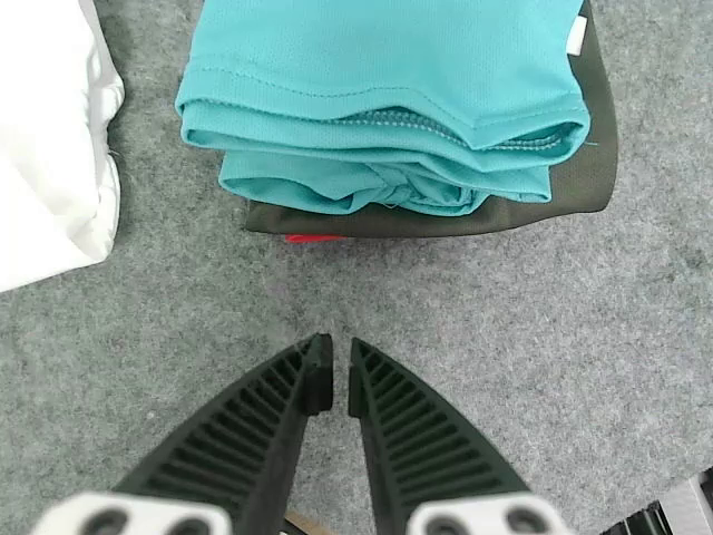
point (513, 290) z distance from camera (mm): 250
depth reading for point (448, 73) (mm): 185
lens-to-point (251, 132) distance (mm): 172
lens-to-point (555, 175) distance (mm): 202
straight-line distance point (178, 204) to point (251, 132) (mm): 67
